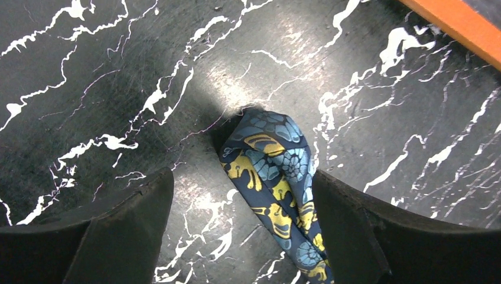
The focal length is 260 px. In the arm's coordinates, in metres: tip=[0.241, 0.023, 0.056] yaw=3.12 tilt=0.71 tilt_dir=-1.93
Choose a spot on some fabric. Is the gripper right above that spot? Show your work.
Fabric: pixel (251, 165)
Spot straight below the gripper: (227, 157)
Error right in the image: about 0.018 m
Error up in the image: about -0.008 m
Image right, in the arm's axes = (cos(yaw), sin(yaw)) = (cos(3.12), sin(3.12)) = (-1.000, 0.022)
Image up, in the arm's axes = (-sin(yaw), cos(yaw)) = (-0.022, -1.000)
Move = error right * image right + error up * image up = 0.018 * (-1.000, 0.022) + (-0.008) * (-0.022, -1.000) = (-0.018, 0.008) m
Goal = tip + move = (0.241, 0.023) + (-0.018, 0.008) = (0.223, 0.031) m
Length of the move = sqrt((-0.018)^2 + 0.008^2) = 0.01970 m
Lined up (within 0.02 m)? 0.01970 < 0.02, so yes
